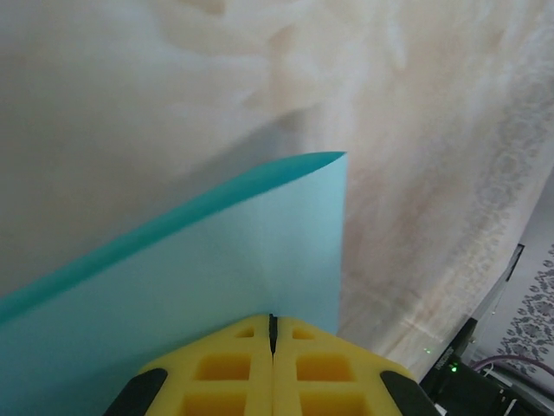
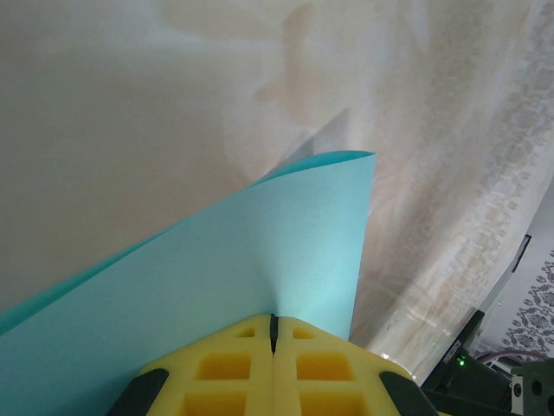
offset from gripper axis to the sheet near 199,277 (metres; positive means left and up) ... +0.015, +0.029
